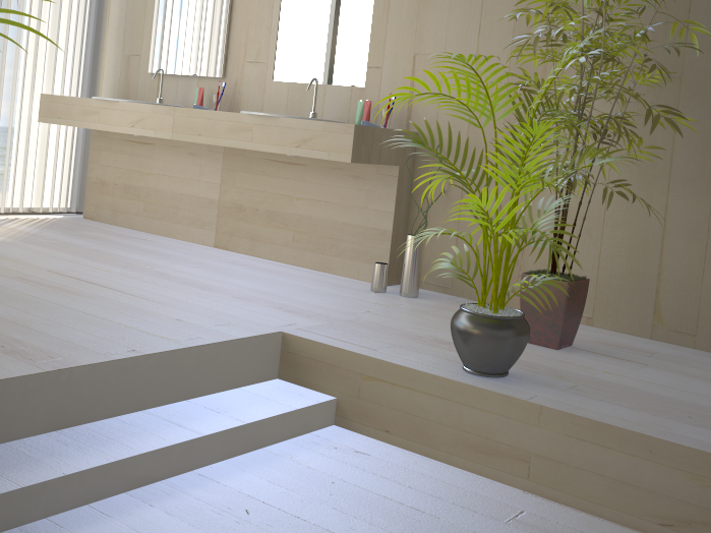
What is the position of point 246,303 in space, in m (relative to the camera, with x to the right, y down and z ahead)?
(-0.44, 0.15, 3.70)

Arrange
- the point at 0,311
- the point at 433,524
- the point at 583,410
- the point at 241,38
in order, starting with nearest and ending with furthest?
the point at 433,524
the point at 583,410
the point at 0,311
the point at 241,38

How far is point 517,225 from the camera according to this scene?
9.90 ft

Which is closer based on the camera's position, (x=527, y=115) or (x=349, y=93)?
(x=527, y=115)

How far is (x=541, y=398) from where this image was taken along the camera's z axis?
2760mm

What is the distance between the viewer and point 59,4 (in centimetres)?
550

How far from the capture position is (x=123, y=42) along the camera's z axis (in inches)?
228

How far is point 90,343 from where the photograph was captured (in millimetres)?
2846

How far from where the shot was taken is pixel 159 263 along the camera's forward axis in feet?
14.6

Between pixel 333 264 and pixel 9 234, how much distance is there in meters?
1.76

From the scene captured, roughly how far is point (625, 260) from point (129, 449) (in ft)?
7.58

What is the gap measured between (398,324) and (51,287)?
54.3 inches

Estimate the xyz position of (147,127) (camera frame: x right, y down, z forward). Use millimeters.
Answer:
(-1132, -757, 4884)

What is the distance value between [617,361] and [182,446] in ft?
5.41

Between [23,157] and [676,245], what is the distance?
12.7ft

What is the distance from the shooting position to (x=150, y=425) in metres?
2.68

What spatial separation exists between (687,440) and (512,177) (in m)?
0.99

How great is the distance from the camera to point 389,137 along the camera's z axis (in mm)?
4285

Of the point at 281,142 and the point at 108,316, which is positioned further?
the point at 281,142

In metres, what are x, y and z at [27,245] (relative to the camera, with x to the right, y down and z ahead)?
(-1.64, -0.11, 4.57)

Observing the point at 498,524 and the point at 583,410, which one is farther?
the point at 583,410

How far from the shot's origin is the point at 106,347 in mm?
2819

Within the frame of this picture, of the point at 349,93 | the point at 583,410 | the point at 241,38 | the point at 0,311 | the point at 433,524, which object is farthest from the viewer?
the point at 241,38
